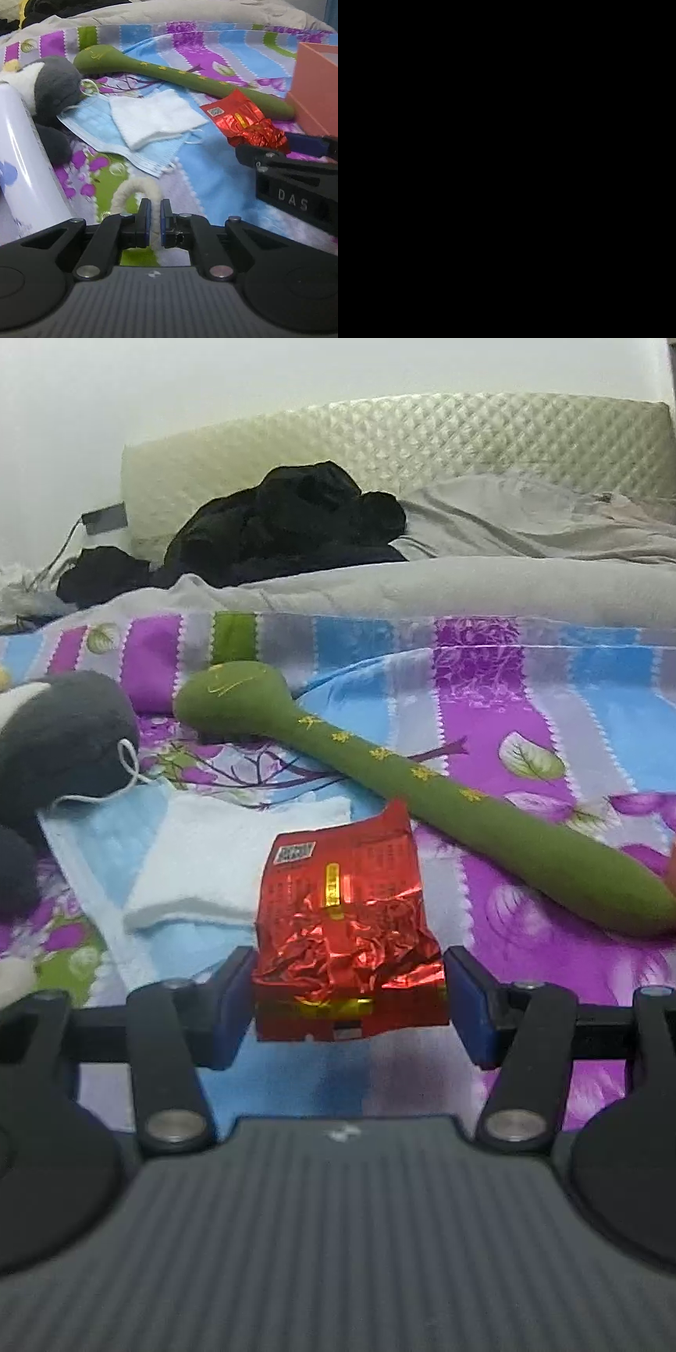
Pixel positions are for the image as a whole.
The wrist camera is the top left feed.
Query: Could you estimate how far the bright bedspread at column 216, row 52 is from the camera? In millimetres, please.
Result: 463 millimetres
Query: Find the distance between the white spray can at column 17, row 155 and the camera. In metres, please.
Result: 0.181 metres
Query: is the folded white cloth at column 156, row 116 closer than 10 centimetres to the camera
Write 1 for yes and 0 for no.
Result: 0
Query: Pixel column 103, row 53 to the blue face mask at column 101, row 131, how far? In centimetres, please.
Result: 22.2 centimetres
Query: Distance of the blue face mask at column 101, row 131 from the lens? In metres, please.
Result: 0.307 metres
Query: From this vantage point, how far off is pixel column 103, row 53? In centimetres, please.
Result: 41.6 centimetres
